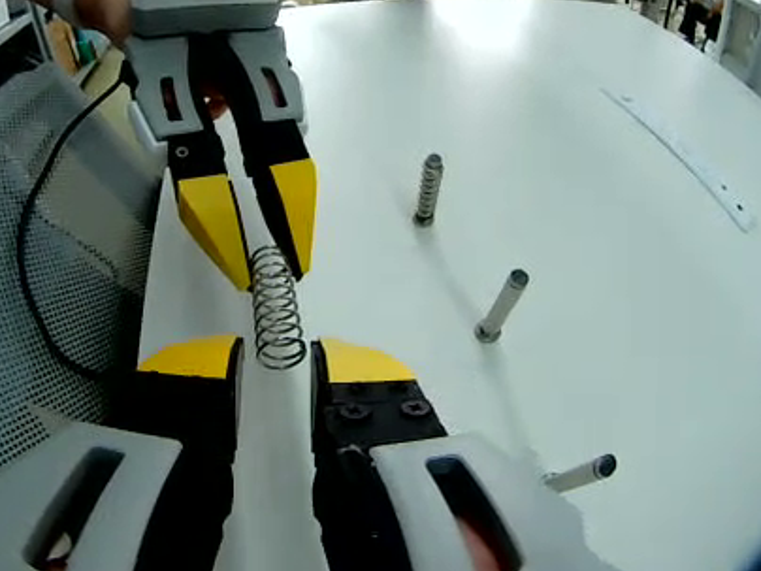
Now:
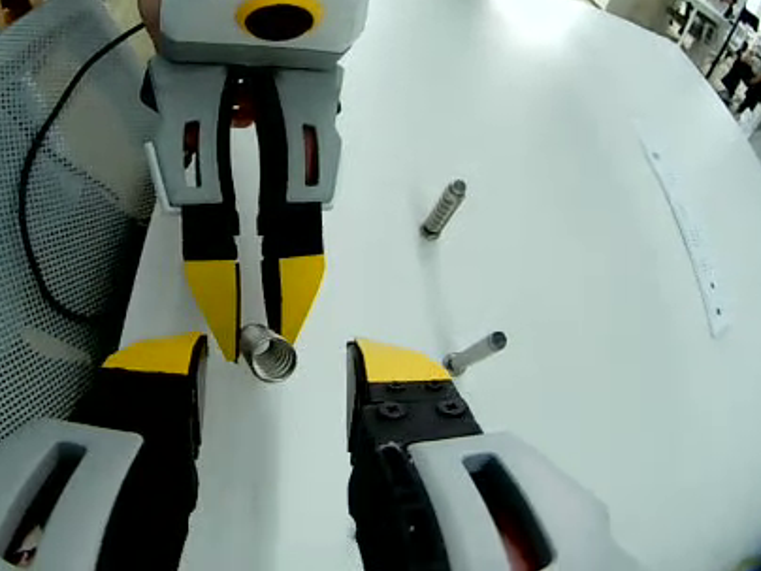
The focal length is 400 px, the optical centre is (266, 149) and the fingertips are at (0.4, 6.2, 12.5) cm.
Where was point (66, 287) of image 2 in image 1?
[73, 343]
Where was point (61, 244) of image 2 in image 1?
[63, 302]
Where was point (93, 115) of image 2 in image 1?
[77, 181]
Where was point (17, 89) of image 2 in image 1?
[3, 161]
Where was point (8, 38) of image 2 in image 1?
out of view
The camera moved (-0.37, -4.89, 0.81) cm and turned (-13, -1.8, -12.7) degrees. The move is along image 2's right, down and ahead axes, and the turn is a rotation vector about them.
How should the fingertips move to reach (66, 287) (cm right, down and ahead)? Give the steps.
Same point in image 1: (73, 343)
Lens distortion: noticeable, but triangulation still works here
With the camera's turn undone = (73, 343) rotated by (13, 1.8, 12.7) degrees = (75, 198)
Shift in y = 198 - 287 = -89 px
Pixels from centre = 198 - 149 = 49 px
Depth = (focal length · move down - pixels from centre · move ahead) / shift = (400 · (-4.89) - 49 · 0.81) / (-89) = (-1956 - 39.69) / (-89) = -1995.69 / (-89) = 22.4 cm
Right of the camera ≈ -12.8 cm
Down from the camera ≈ 8.9 cm
From the fingertips = (right, down, depth) - fingertips = (-12.8, 8.9, 22.4) - (0.4, 6.2, 12.5) = (-13.2, 2.7, 9.9) cm
Between the fingers? no
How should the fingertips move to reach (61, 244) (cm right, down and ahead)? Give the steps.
Same point in image 1: (63, 302)
Lens distortion: noticeable, but triangulation still works here
With the camera's turn undone = (63, 302) rotated by (13, 1.8, 12.7) degrees = (70, 161)
Shift in y = 161 - 244 = -83 px
Pixels from centre = 161 - 149 = 12 px
Depth = (focal length · move down - pixels from centre · move ahead) / shift = (400 · (-4.89) - 12 · 0.81) / (-83) = (-1956 - 9.72) / (-83) = -1965.72 / (-83) = 23.7 cm
Right of the camera ≈ -13.7 cm
Down from the camera ≈ 6.3 cm
From the fingertips = (right, down, depth) - fingertips = (-13.7, 6.3, 23.7) - (0.4, 6.2, 12.5) = (-14.1, 0.1, 11.2) cm
Between the fingers? no
